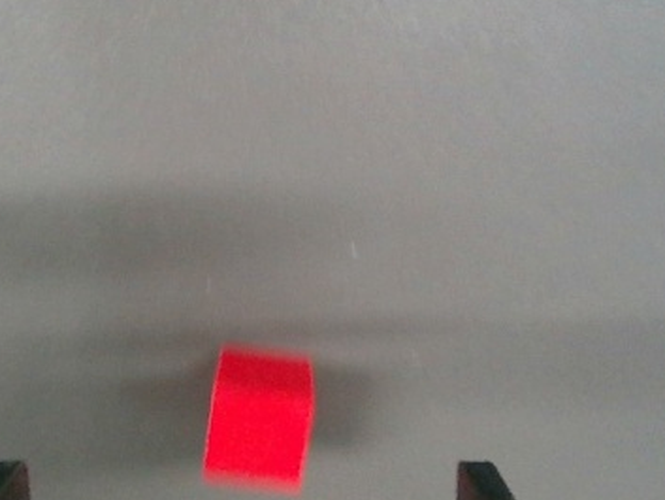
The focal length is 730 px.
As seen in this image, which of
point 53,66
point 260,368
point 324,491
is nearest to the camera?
point 53,66

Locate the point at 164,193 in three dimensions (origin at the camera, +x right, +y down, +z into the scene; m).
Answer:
(-0.062, -0.021, 0.264)

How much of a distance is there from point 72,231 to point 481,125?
15.5 cm

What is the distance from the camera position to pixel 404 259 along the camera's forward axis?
10.98 inches

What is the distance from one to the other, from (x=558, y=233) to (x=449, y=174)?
0.048 m

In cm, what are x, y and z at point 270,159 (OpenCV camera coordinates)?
(-2.3, -3.3, 26.5)

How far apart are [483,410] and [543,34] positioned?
14.5 cm

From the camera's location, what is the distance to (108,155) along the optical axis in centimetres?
25.9

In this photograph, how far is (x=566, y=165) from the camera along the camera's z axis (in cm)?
27.5

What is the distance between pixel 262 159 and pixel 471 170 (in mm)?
77

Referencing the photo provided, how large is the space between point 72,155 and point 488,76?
0.153 meters

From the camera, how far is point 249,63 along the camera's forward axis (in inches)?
10.05

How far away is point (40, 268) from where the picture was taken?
0.267 meters

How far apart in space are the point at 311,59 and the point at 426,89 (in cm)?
4.3

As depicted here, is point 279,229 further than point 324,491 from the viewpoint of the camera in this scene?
No

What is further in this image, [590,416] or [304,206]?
[590,416]

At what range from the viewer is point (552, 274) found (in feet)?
0.936

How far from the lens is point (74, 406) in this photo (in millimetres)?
282

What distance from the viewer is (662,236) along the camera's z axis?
0.285 meters

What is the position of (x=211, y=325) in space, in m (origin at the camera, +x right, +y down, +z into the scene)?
(-0.047, 0.029, 0.279)

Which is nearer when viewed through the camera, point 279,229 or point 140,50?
point 140,50

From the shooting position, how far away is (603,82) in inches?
10.54

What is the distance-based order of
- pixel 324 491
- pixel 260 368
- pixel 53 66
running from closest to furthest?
pixel 53 66, pixel 260 368, pixel 324 491
